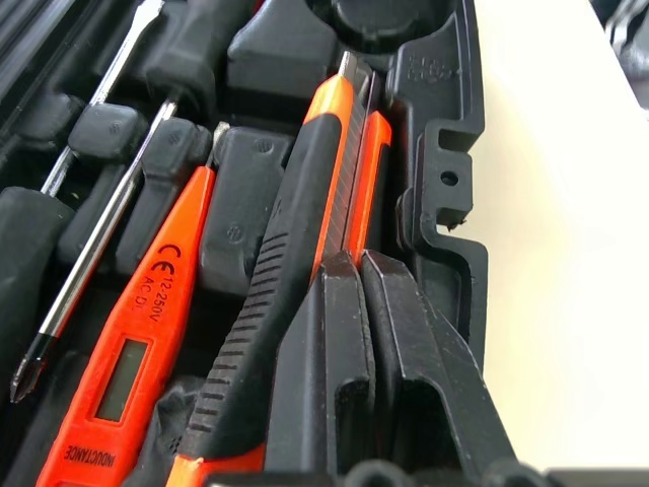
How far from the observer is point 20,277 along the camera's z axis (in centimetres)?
9.7

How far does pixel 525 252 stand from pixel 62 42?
0.16 m

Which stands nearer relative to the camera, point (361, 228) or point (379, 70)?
point (361, 228)

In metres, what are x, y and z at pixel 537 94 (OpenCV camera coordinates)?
(0.079, -0.055, 0.146)

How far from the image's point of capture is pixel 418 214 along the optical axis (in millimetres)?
103

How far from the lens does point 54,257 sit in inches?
4.12

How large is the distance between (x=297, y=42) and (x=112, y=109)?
0.06m

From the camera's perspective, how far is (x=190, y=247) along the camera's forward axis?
10.3 centimetres

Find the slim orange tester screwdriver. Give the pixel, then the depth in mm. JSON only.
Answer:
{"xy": [133, 355], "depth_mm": 90}

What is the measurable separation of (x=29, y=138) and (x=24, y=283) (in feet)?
0.15

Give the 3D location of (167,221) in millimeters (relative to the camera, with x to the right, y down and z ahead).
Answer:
(-42, -6, 106)

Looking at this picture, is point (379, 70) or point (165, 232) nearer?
point (165, 232)

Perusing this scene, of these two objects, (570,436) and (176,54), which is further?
(176,54)

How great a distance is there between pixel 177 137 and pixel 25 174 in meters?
0.05

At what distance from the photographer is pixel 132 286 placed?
0.317 ft

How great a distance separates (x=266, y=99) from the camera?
13.5 centimetres

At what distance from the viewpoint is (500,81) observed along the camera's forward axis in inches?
5.81

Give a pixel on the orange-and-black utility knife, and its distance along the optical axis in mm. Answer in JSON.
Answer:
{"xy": [305, 255], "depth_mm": 92}

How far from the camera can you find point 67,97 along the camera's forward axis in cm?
12.3
